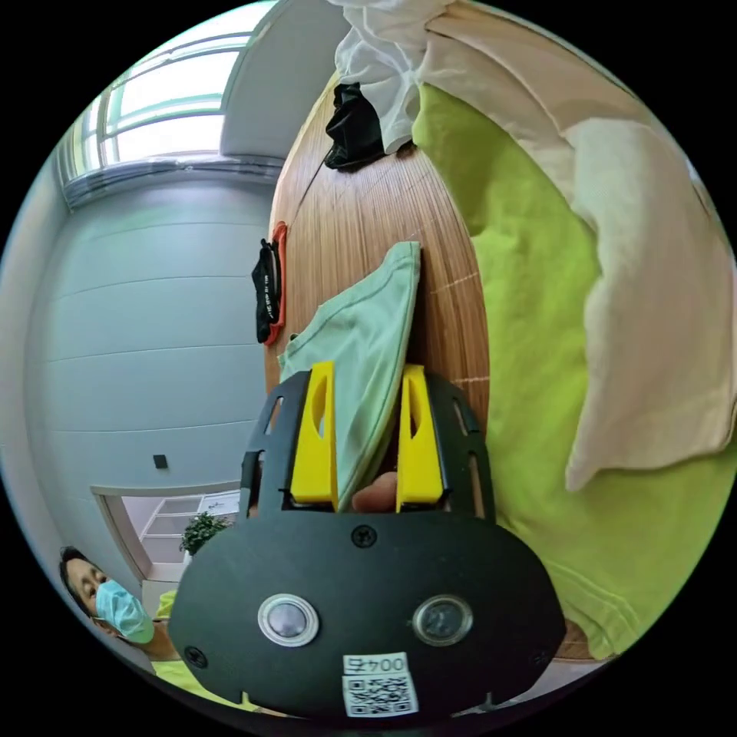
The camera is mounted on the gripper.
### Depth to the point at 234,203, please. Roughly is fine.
138 centimetres

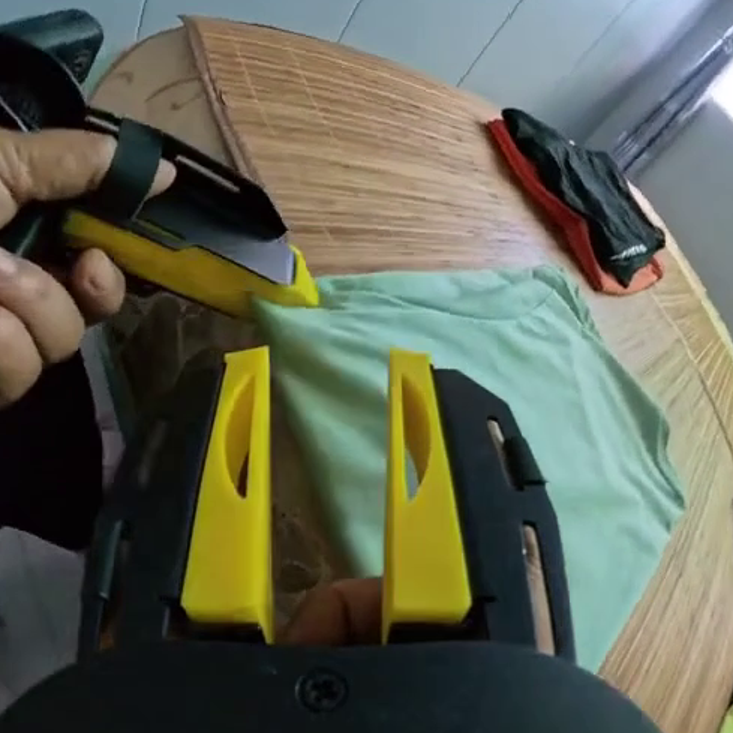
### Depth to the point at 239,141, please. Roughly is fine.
33 centimetres

